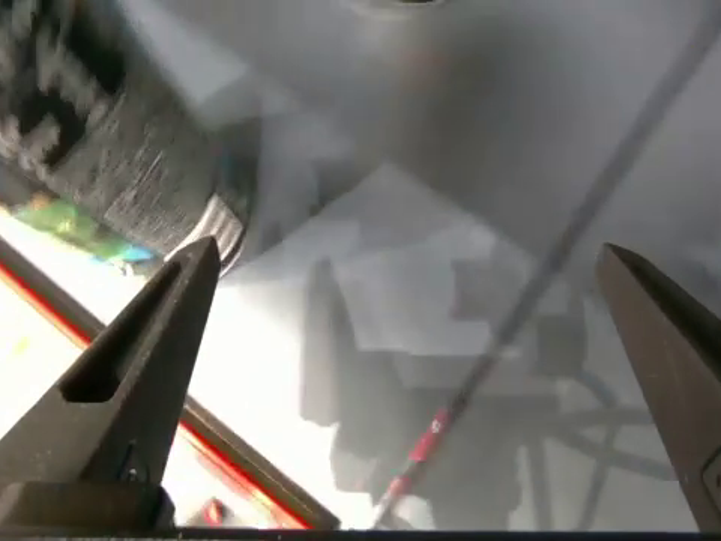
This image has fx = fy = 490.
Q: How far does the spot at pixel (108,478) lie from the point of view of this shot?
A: 0.070 m.
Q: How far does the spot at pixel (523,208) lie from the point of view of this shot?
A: 0.220 m.
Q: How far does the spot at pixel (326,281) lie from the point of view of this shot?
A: 0.211 m.
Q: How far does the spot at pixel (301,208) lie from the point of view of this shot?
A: 0.222 m.
